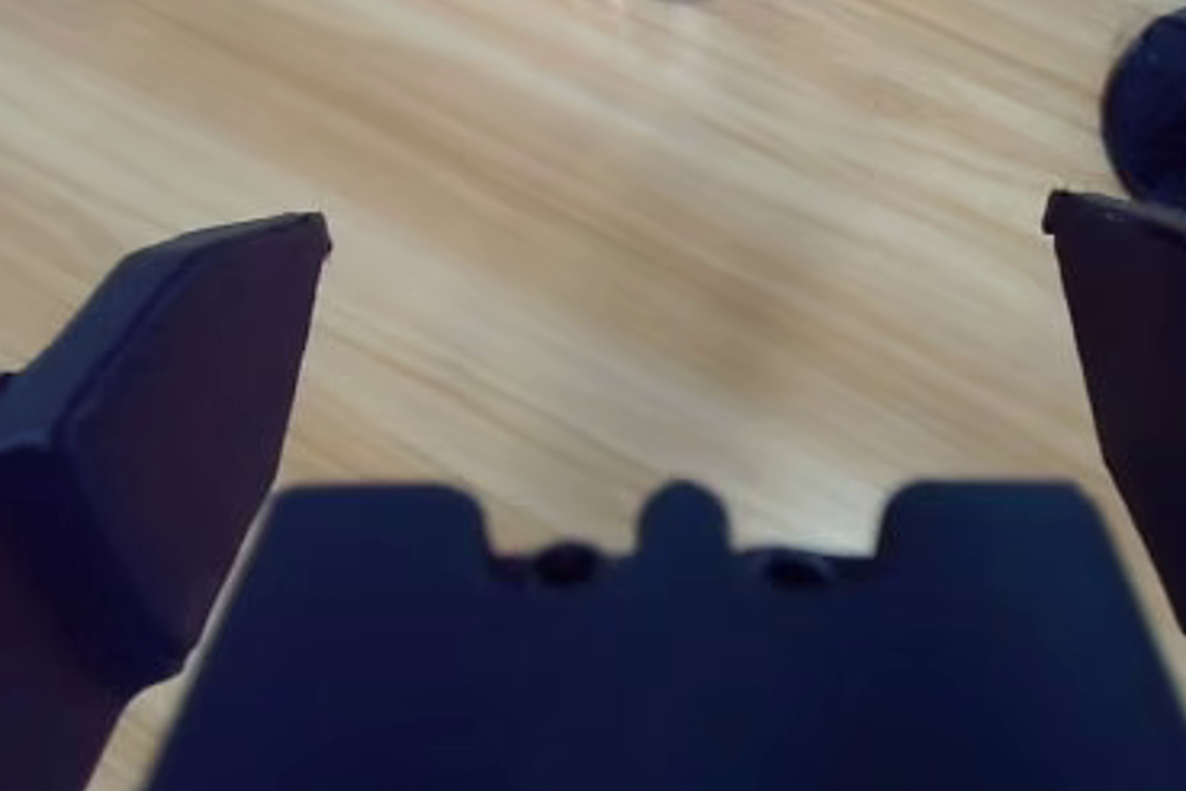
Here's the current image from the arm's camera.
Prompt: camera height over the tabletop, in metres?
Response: 0.378 m.

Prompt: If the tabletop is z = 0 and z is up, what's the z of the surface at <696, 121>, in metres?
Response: 0.000 m.

